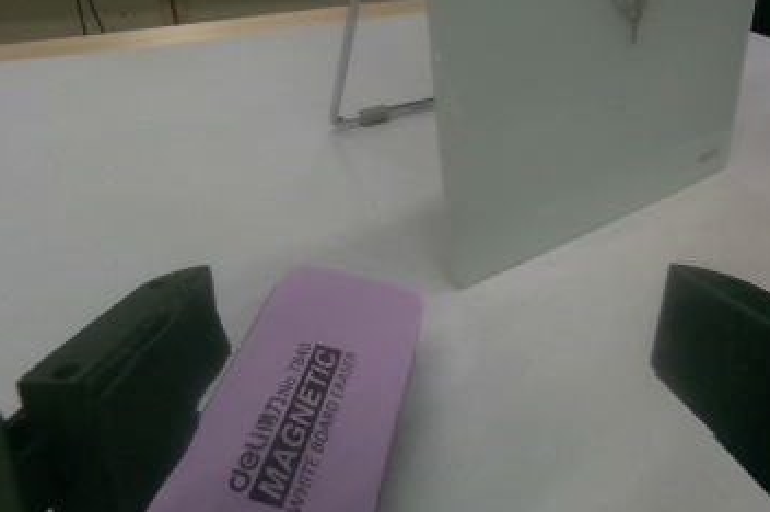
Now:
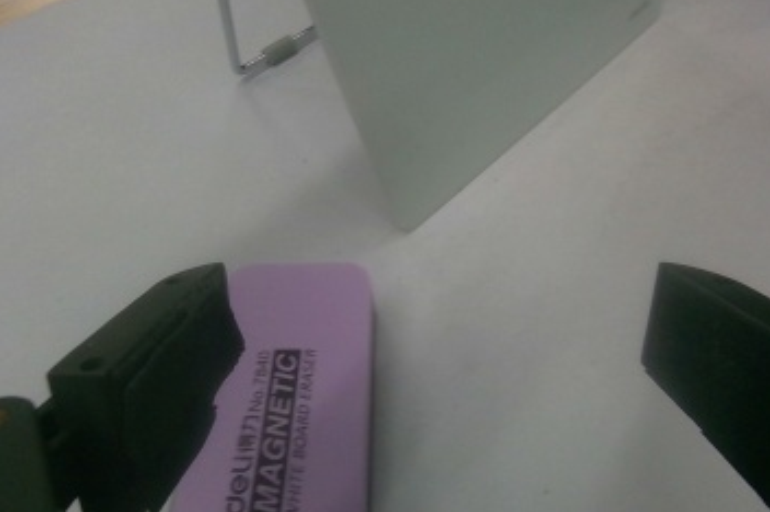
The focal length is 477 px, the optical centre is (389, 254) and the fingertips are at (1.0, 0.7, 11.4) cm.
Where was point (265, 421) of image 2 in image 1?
[291, 407]
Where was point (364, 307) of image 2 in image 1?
[411, 330]
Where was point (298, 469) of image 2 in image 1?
[313, 462]
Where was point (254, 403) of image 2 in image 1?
[284, 388]
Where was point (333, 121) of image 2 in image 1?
[409, 180]
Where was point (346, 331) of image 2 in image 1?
[390, 346]
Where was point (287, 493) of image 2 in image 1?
[296, 482]
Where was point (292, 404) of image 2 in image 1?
[322, 399]
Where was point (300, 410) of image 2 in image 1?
[329, 406]
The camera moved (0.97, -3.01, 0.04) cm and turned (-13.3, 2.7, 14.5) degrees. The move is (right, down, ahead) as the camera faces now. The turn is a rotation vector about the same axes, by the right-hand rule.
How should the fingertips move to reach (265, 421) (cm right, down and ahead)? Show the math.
In image 1: (291, 407)
Lens distortion: small
With the camera's turn undone = (291, 407) rotated by (13.3, -2.7, -14.5) degrees = (299, 315)
Shift in y = 315 - 421 = -106 px
Pixels from centre = 315 - 254 = 61 px
Depth = (focal length × move down - pixels from centre × move ahead) / shift = (477 × (-3.01) - 61 × 0.04) / (-106) = (-1435.77 - 2.44) / (-106) = -1438.21 / (-106) = 13.6 cm
Right of the camera = (x - centre x) × depth / focal length = (265 - 389) × 13.6 / 477 = -3.5 cm
Down from the camera = (y - centre y) × depth / focal length = (421 - 254) × 13.6 / 477 = 4.8 cm
Offset = (right, down, depth) - fingertips = (-3.5, 4.8, 13.6) - (1.0, 0.7, 11.4) = (-4.5, 4.1, 2.2) cm
Between the fingers? no
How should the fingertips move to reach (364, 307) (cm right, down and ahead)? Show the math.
In image 1: (411, 330)
Lens distortion: small
With the camera's turn undone = (411, 330) rotated by (13.3, -2.7, -14.5) degrees = (393, 215)
Shift in y = 215 - 307 = -92 px
Pixels from centre = 215 - 254 = -39 px
Depth = (focal length × move down - pixels from centre × move ahead) / shift = (477 × (-3.01) - (-39) × 0.04) / (-92) = (-1435.77 - (-1.56)) / (-92) = -1434.21 / (-92) = 15.6 cm
Right of the camera = (x - centre x) × depth / focal length = (364 - 389) × 15.6 / 477 = -0.8 cm
Down from the camera = (y - centre y) × depth / focal length = (307 - 254) × 15.6 / 477 = 1.7 cm
Offset = (right, down, depth) - fingertips = (-0.8, 1.7, 15.6) - (1.0, 0.7, 11.4) = (-1.8, 1.0, 4.2) cm
Between the fingers? no
